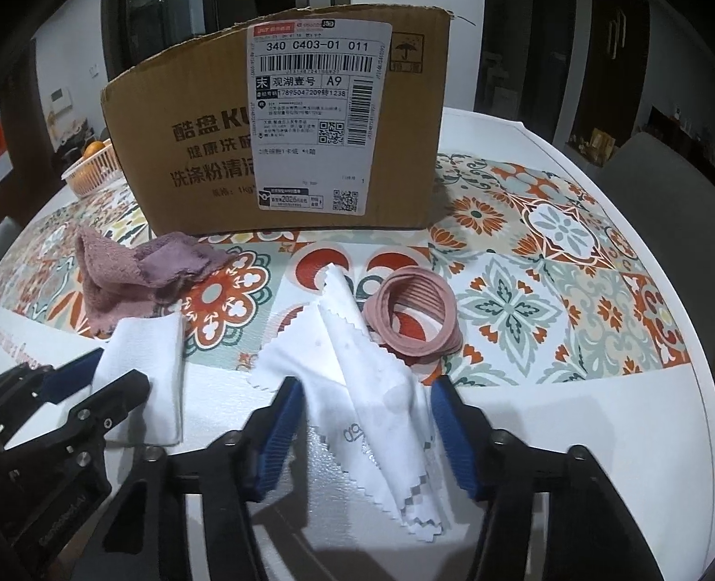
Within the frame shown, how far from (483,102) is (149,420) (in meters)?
3.689

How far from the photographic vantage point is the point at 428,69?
11.3 cm

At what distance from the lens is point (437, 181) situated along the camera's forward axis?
25.3cm

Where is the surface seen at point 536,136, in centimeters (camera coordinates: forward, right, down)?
(41.5, 34.1, -30.3)

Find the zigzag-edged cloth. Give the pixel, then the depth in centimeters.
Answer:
(370,386), 11.3 centimeters

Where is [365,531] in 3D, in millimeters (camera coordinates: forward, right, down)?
(82, 2, 93)

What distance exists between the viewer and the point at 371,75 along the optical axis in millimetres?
118

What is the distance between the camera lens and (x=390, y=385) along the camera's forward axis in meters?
0.112

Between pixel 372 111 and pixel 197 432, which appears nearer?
pixel 197 432

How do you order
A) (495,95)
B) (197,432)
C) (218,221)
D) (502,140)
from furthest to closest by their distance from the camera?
(495,95) → (502,140) → (218,221) → (197,432)

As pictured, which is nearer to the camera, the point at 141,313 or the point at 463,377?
the point at 463,377

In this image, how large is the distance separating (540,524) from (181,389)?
0.186m

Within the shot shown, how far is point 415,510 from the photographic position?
79 mm

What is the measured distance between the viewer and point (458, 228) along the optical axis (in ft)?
0.661

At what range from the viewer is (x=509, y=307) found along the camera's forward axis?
153 millimetres

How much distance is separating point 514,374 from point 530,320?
0.040 meters

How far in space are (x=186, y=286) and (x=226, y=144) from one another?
9.7cm

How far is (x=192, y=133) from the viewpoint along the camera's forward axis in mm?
138
